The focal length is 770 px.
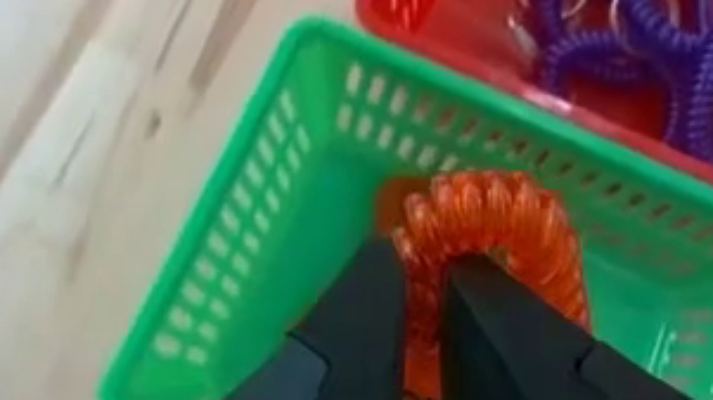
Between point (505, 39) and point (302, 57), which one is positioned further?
point (505, 39)

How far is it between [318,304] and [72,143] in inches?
7.23

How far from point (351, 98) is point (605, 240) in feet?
0.292

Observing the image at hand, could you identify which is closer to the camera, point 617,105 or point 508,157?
point 508,157

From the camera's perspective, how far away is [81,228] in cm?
23.8

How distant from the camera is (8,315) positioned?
0.755ft

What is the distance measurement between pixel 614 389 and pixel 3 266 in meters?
0.211

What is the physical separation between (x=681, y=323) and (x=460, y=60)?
0.111m

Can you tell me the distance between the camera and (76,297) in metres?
0.233

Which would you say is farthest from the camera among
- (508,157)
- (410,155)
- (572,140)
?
(410,155)

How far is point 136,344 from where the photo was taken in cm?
17.3

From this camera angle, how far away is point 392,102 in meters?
0.216

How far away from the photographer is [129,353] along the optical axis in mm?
173

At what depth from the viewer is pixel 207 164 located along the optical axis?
24.5 cm

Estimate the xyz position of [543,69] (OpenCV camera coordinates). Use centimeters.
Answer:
(5.9, -4.1, 23.8)

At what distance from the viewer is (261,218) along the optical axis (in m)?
0.221

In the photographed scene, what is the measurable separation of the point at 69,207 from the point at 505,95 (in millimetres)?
138

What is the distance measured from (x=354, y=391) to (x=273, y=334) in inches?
6.62

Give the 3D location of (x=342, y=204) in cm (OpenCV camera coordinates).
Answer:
(-0.4, 0.1, 24.1)

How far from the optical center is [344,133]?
24.1 centimetres

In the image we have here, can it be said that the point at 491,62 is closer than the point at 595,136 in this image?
No

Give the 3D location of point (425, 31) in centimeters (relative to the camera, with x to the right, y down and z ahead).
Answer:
(2.3, -5.6, 25.2)

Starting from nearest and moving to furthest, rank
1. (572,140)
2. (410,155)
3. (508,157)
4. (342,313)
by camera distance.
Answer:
(342,313), (572,140), (508,157), (410,155)
